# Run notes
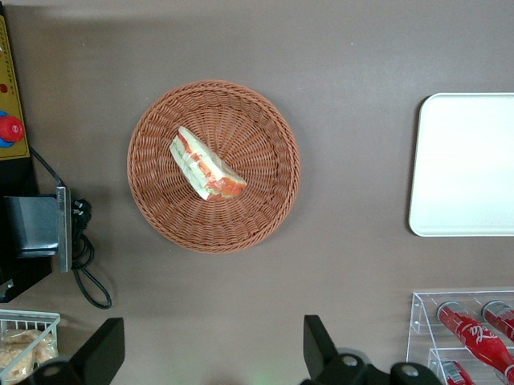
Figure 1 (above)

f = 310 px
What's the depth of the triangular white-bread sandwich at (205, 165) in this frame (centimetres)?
46.7 cm from the camera.
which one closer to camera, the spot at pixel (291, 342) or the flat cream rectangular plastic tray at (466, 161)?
The flat cream rectangular plastic tray at (466, 161) is in front.
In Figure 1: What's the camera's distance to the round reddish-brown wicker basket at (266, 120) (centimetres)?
Approximately 52.6 cm.
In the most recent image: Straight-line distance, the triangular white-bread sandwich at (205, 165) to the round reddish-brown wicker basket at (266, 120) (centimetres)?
Around 13.6 cm, point to point.
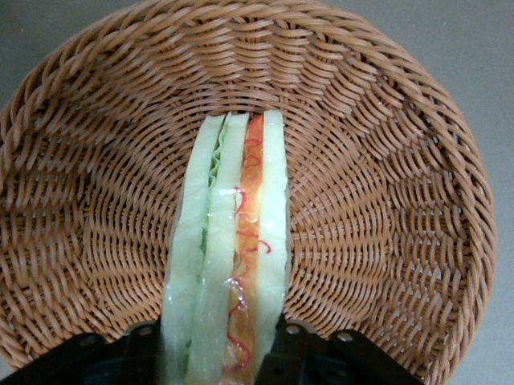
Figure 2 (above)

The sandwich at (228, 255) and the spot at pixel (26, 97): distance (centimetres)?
About 13.2 cm apart.
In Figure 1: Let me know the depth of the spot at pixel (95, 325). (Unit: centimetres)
Roughly 65.6 cm from the viewpoint.
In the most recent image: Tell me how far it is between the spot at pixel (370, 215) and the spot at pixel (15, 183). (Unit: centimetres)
21.5 cm or so.
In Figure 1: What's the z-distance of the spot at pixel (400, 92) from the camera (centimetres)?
It's 55.1 cm away.
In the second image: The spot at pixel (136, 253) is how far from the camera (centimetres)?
21.5 cm.
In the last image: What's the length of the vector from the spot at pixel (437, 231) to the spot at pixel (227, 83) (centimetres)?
About 15.7 cm apart.
